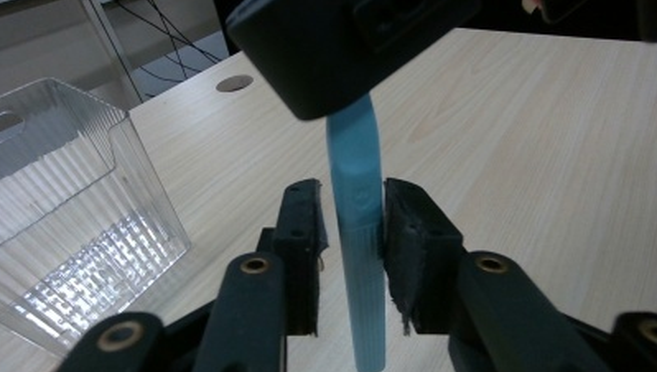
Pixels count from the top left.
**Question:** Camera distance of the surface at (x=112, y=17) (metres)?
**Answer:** It's about 1.406 metres away.

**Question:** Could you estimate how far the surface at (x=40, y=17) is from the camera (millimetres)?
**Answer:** Looks like 1267 millimetres.

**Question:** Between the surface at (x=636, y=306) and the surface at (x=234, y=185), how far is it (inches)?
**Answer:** I'd say 10.6 inches.

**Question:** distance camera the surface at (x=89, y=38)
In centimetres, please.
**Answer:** The surface at (x=89, y=38) sits about 140.1 centimetres away.

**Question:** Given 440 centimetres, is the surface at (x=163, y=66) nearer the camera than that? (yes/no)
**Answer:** yes

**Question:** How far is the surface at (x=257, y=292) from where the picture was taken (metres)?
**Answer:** 0.062 metres from the camera.

